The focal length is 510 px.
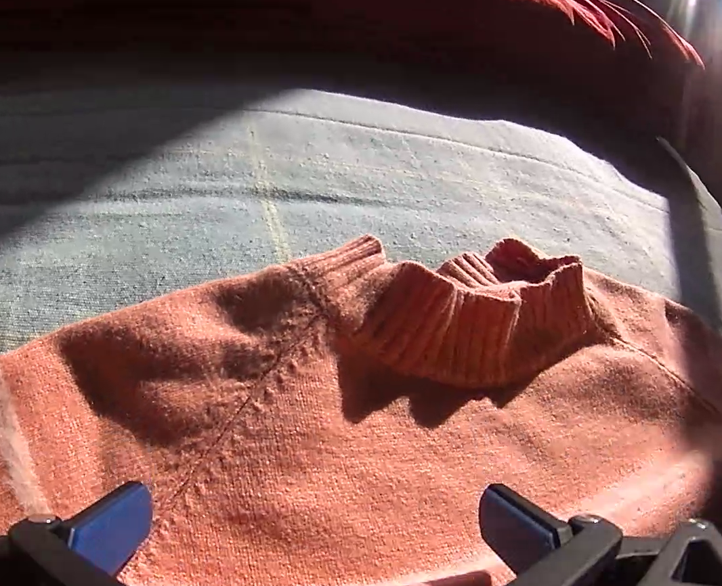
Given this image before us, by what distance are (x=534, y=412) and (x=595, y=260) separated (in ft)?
0.56

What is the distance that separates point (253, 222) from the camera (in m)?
0.26

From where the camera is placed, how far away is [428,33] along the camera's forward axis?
0.50 metres

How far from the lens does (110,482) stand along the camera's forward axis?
0.463 ft

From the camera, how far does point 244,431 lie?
0.552ft

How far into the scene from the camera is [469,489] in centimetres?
17.8

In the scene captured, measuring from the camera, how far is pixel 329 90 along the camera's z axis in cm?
39.8

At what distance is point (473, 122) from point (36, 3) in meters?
0.43

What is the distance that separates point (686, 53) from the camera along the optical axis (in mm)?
631

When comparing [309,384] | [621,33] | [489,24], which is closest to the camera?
[309,384]

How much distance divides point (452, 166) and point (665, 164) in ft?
1.60

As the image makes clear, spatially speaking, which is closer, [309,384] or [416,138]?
[309,384]

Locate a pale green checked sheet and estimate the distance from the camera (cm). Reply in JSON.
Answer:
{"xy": [118, 181], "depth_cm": 25.7}

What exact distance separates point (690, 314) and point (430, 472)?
0.27 meters

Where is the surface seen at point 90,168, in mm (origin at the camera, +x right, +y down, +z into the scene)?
(-154, -78, 259)

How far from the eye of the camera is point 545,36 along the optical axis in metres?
0.54

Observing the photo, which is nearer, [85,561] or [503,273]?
[85,561]

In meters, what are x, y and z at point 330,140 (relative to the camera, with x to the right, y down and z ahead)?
(-0.019, -0.106, 0.339)
